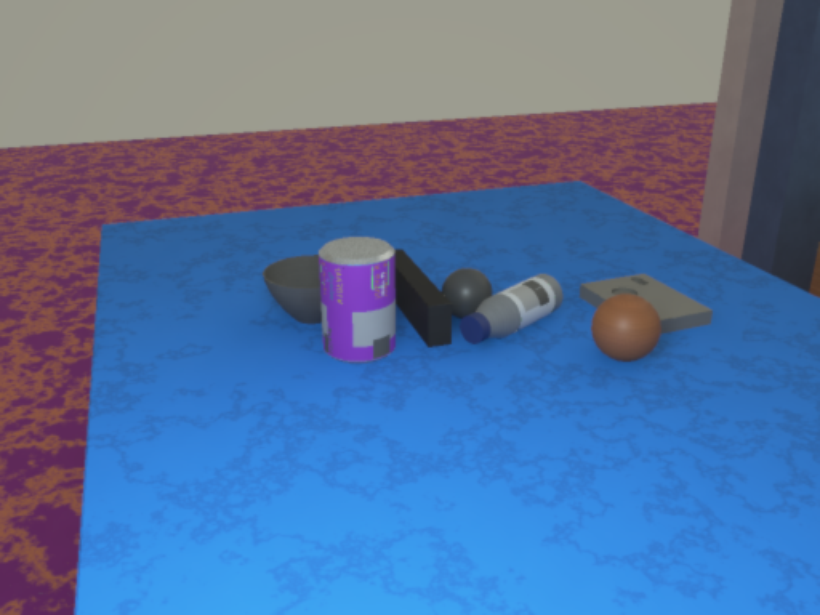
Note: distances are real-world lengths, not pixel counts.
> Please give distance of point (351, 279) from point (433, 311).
About 4.0 in
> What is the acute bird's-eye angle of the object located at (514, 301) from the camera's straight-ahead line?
About 43 deg
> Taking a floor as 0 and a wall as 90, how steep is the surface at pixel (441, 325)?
About 90 deg
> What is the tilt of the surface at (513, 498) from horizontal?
About 0 deg
